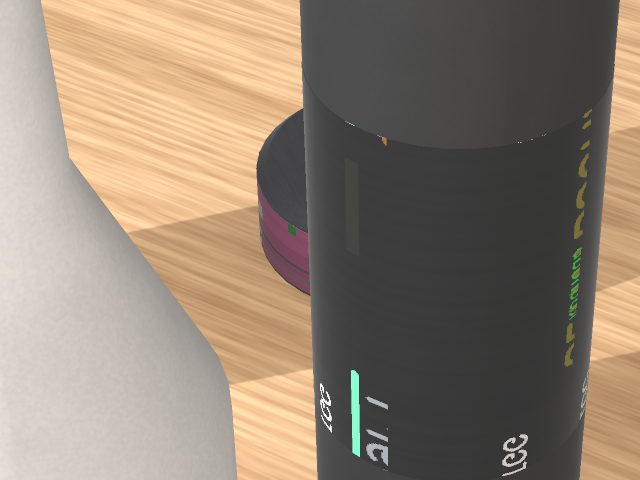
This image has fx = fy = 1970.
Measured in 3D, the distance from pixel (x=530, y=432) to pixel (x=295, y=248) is 136 millimetres.
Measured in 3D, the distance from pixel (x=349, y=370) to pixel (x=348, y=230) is 47 millimetres.
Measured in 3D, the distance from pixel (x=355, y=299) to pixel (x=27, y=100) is 219 millimetres.
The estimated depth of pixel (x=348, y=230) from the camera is 481 millimetres.
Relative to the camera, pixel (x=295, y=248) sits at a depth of 627 millimetres.
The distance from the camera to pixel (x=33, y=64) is 282 millimetres.
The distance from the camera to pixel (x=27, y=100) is 283 millimetres.
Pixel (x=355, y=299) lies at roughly 493 millimetres from the camera.
